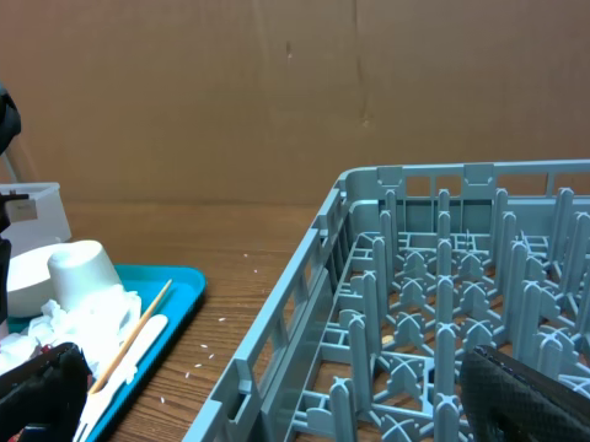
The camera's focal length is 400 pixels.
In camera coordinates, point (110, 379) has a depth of 340 millimeters.
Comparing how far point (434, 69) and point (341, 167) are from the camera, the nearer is point (434, 69).
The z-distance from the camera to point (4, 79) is 792 millimeters.
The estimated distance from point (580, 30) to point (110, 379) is 613 millimeters.
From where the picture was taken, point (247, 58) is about 601 millimeters away.
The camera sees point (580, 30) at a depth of 463 millimeters.
